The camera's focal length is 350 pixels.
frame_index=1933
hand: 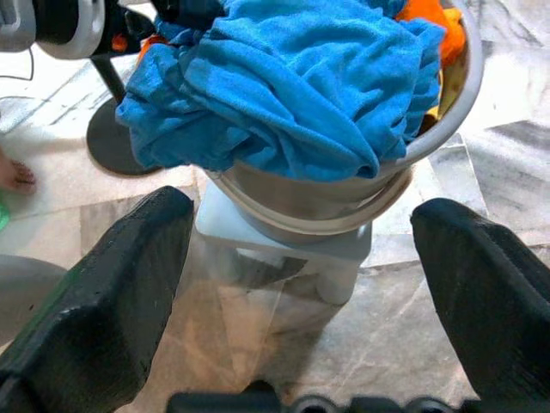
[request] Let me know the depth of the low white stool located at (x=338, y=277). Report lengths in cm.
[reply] 68.9 cm.
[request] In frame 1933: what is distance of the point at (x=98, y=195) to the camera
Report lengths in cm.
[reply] 91.1 cm.
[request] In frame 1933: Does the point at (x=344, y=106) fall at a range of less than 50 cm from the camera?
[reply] Yes.
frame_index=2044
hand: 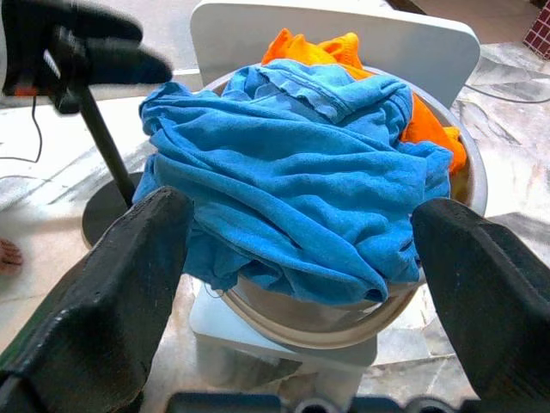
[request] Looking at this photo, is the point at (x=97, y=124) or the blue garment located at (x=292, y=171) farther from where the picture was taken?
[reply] The point at (x=97, y=124).
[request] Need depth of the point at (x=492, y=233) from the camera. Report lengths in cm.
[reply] 7.3 cm.
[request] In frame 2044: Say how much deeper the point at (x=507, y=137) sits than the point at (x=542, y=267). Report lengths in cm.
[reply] 118.3 cm.
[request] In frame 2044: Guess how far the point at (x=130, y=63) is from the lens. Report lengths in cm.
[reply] 25.6 cm.
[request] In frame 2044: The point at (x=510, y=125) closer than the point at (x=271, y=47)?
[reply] No.
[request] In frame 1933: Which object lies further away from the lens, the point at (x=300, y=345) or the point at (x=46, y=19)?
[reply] The point at (x=300, y=345).
